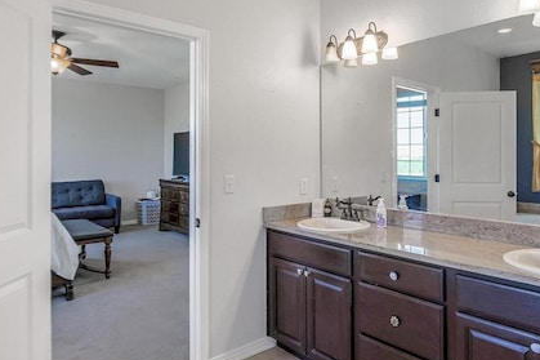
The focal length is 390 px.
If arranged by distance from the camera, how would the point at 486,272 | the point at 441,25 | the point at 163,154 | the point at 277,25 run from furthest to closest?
the point at 163,154
the point at 277,25
the point at 441,25
the point at 486,272

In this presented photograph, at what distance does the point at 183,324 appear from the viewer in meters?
3.17

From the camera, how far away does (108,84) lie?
7253mm

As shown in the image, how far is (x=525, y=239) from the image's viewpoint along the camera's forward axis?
189cm

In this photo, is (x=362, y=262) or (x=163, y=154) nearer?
(x=362, y=262)

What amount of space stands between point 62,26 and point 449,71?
3804 mm

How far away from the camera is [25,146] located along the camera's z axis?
1718mm

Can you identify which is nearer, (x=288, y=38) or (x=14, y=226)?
(x=14, y=226)

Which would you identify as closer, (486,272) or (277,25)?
(486,272)

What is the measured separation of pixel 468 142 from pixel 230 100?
1.47m

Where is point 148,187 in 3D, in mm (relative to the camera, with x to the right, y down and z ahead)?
(-2329, 134, 7782)

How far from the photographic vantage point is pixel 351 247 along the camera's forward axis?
2.08 metres

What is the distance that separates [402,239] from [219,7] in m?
1.77

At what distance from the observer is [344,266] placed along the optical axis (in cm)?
211

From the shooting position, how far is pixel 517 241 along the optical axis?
191 cm

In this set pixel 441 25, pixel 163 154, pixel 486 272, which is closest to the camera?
pixel 486 272

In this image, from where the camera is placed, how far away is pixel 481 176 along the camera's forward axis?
214 centimetres

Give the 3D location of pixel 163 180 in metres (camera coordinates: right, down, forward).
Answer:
(-1.89, -0.01, 7.15)

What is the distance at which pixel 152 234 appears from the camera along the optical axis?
22.0 feet

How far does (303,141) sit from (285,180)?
1.08 feet

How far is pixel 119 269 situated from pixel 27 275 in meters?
3.10

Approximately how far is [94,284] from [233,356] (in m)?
2.23

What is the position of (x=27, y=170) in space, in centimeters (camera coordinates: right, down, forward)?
(-102, -4, 173)
